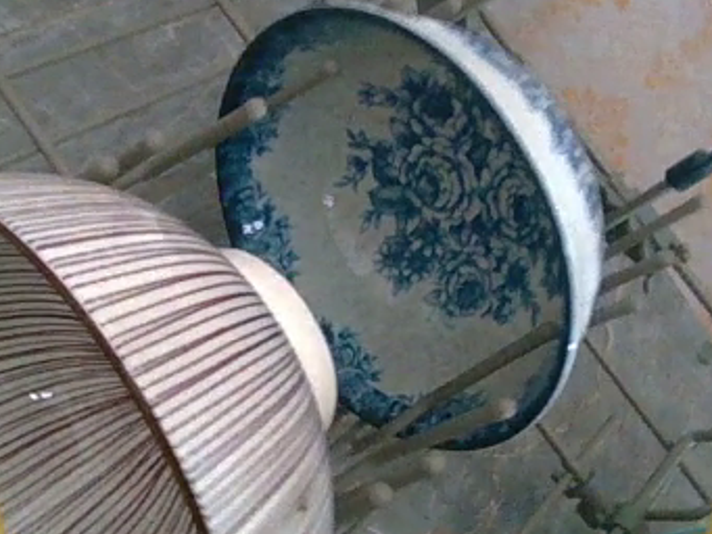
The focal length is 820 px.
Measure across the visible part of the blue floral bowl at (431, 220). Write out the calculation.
Actual span ≈ 11.0 cm
Edges: (285, 17), (550, 404)
Span in the image = √((550 − 285)² + (404 − 17)²) = 469 px
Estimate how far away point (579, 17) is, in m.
0.474
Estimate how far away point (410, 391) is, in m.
0.235
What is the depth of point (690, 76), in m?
0.438
